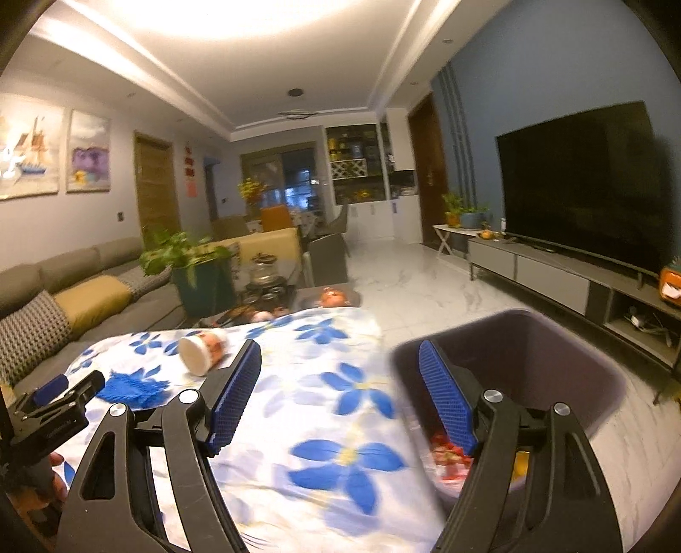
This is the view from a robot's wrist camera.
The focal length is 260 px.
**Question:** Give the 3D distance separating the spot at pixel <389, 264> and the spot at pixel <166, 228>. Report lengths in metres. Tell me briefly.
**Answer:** Best guess: 2.90 m.

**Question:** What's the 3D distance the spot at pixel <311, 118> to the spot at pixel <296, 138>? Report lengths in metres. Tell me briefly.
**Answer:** Just about 0.49 m.

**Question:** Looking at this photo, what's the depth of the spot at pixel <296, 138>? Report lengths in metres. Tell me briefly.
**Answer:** Around 4.52 m.

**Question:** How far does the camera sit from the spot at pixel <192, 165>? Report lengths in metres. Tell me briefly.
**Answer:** Roughly 3.49 m from the viewpoint.

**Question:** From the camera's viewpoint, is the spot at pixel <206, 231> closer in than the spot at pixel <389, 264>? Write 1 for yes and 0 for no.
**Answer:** 0

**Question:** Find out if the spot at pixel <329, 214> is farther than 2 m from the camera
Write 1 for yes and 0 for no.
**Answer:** 1

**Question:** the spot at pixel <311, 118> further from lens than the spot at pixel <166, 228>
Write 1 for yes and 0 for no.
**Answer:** 1

